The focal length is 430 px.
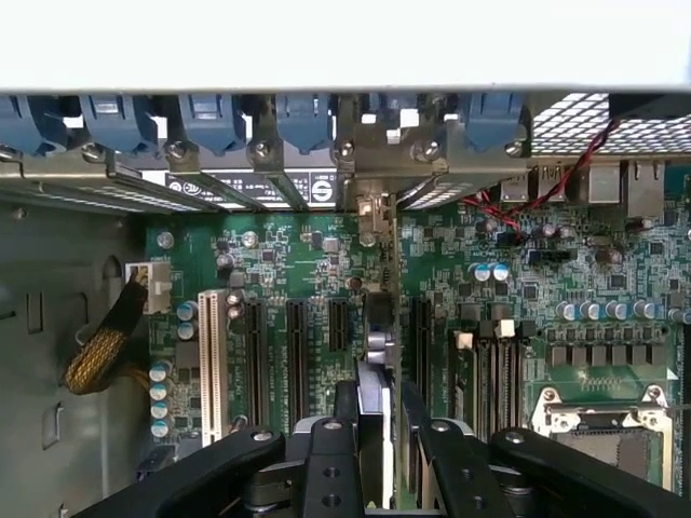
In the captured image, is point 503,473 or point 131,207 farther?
point 131,207

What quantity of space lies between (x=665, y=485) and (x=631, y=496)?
19.6cm

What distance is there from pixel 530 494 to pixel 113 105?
0.123 m

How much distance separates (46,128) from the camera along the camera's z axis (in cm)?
9.1

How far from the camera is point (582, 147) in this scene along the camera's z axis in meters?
0.157

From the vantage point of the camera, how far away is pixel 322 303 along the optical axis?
21.3 cm

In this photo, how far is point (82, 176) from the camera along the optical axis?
102 millimetres

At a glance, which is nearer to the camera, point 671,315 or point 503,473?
point 503,473

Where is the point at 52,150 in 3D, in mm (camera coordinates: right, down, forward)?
(-68, -26, 97)

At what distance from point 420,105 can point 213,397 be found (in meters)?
0.165

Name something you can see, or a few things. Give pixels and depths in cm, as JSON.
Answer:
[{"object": "gpu", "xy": [378, 336], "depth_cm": 15.0}]

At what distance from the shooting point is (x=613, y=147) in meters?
0.158

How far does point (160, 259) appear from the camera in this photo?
211 millimetres

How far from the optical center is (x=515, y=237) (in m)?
0.204

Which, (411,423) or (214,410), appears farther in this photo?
(214,410)

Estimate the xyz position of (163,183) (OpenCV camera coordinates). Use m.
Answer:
(-0.054, -0.024, 0.126)

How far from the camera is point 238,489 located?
0.093 metres

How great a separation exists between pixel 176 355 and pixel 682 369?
0.852 feet
